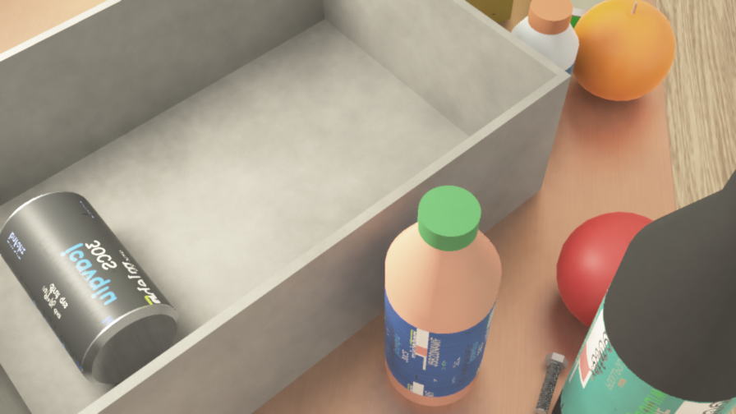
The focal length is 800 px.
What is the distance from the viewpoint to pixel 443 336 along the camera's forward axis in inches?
16.65

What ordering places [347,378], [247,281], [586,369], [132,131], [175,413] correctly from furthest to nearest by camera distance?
[132,131] → [247,281] → [347,378] → [175,413] → [586,369]

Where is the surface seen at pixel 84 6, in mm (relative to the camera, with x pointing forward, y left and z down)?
(730, 260, -184)

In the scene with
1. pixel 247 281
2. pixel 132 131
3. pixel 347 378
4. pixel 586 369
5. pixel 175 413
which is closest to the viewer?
pixel 586 369

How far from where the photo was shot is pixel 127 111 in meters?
0.622

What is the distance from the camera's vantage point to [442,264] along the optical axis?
1.288 feet

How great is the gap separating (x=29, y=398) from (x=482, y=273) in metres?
0.307

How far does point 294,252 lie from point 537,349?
18.1cm

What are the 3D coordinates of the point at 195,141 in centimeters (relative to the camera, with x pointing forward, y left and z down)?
(63.0, 13.6, -5.2)

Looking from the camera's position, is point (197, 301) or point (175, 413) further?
point (197, 301)

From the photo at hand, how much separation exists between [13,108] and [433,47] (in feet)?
0.991

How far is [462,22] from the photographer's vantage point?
55.2 cm

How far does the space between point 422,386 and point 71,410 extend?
0.730ft

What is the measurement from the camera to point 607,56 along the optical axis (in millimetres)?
600

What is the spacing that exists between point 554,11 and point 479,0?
0.128 metres

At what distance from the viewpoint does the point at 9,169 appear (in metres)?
0.581

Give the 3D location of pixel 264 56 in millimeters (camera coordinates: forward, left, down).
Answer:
(685, 89, -130)

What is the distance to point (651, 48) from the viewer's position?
595 millimetres

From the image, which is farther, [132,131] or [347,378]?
[132,131]

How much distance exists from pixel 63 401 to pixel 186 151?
0.211m

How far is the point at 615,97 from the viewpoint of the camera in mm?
624

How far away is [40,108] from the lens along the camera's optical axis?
1.853ft
